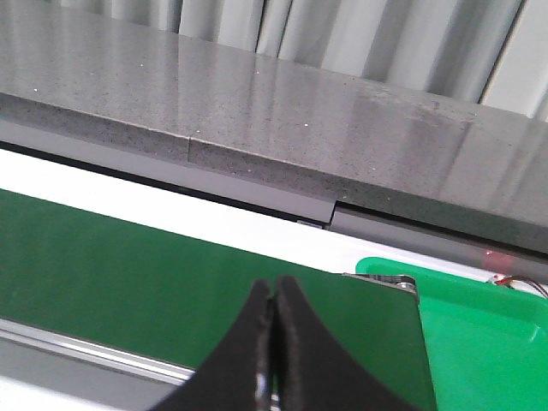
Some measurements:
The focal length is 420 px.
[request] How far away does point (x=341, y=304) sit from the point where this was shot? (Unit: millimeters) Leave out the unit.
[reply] 395
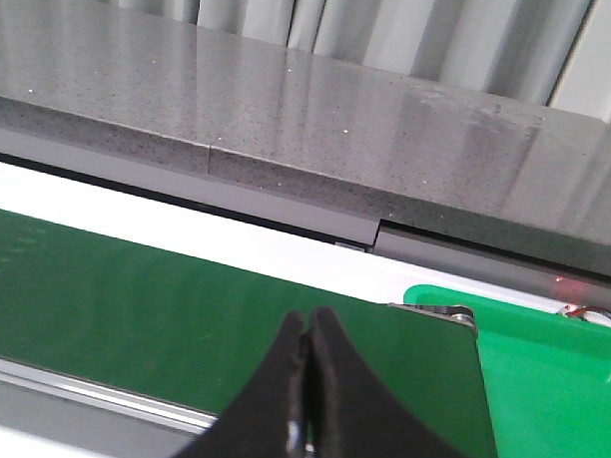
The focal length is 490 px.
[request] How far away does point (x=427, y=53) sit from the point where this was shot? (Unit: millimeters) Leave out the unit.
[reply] 1064
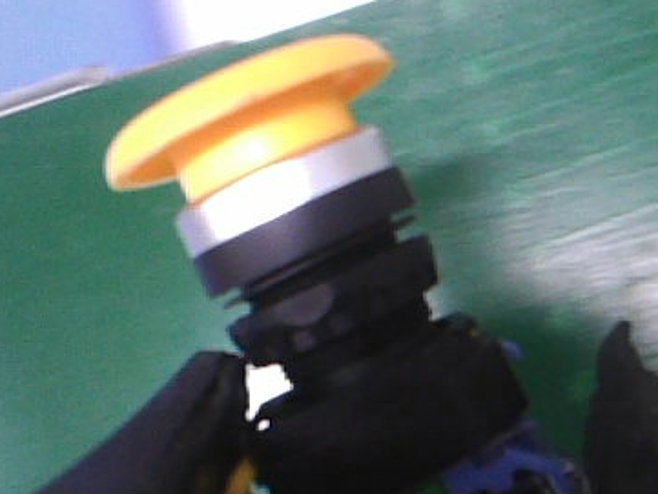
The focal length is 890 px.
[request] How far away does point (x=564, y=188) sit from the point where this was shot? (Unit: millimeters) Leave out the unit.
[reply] 193
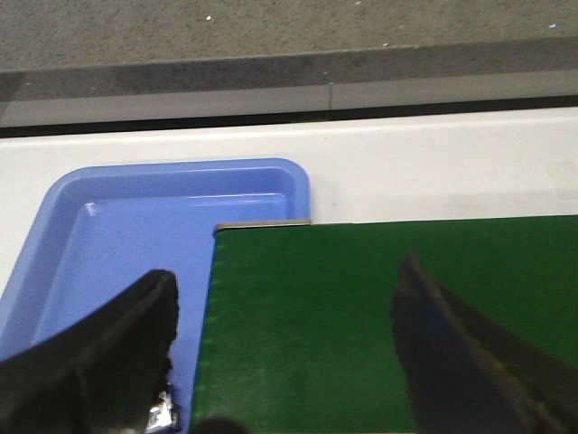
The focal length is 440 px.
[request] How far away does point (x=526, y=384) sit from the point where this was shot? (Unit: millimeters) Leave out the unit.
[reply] 68
